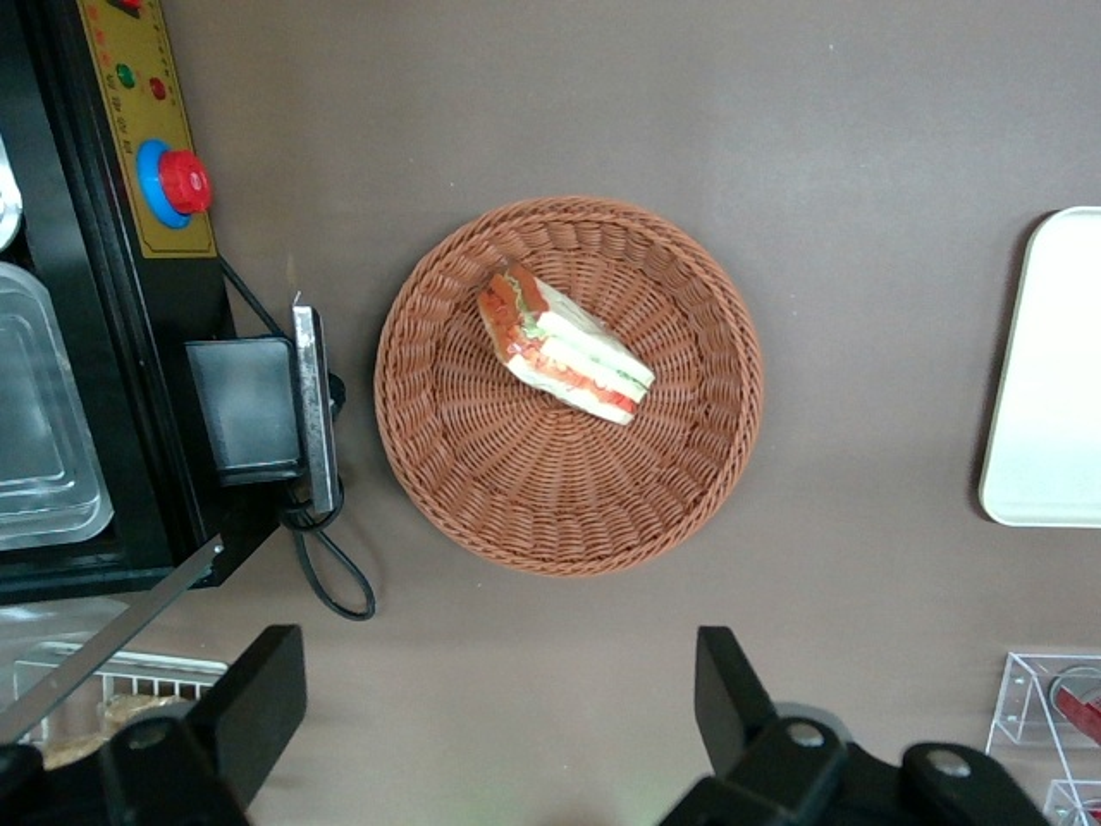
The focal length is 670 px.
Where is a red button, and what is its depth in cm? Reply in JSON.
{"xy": [174, 181], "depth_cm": 44.3}
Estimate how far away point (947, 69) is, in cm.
49.6
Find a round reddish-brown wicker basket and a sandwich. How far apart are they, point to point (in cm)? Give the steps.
Round reddish-brown wicker basket: pixel (446, 465), depth: about 55.5 cm
Sandwich: pixel (565, 350), depth: about 43.1 cm
Difference in the image plane: about 12.7 cm
Depth difference = 55.5 - 43.1 = 12.4 cm
Distance = sqrt(difference in the image plane^2 + depth difference^2) = sqrt(12.7^2 + 12.4^2) = 17.7 cm
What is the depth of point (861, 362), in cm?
55.4
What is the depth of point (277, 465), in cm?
52.9
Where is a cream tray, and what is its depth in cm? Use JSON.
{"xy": [1050, 377], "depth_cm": 55.5}
